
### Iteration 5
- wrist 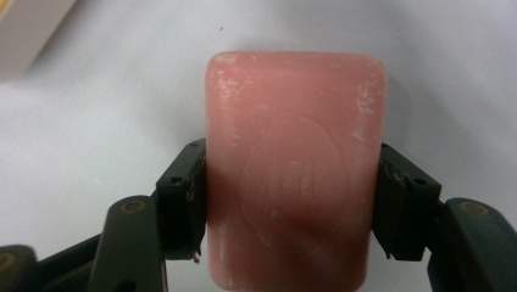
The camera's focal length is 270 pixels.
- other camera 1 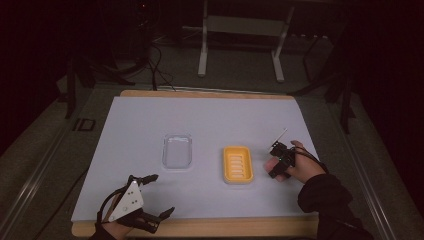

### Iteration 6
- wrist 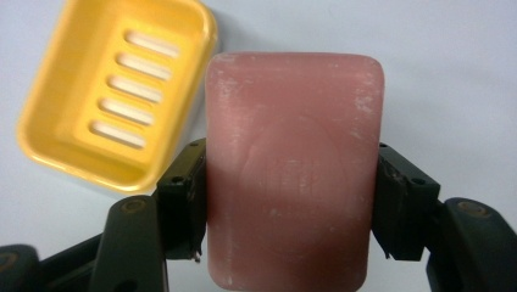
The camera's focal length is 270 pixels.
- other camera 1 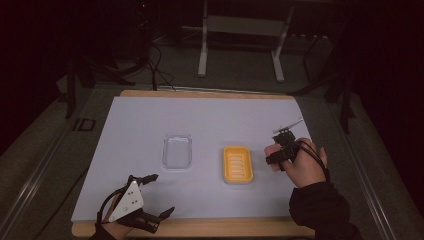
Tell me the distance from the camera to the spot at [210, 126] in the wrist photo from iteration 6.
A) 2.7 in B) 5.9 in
A)
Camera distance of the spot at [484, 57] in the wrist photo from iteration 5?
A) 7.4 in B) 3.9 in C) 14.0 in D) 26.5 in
B)
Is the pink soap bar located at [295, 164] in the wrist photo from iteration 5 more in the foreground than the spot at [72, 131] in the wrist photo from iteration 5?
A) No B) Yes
B)
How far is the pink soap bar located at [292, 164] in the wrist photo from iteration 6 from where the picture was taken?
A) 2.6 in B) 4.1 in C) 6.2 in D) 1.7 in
A)
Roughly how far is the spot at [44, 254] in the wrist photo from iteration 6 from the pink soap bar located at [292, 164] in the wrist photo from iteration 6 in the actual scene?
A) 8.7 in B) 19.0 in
A)
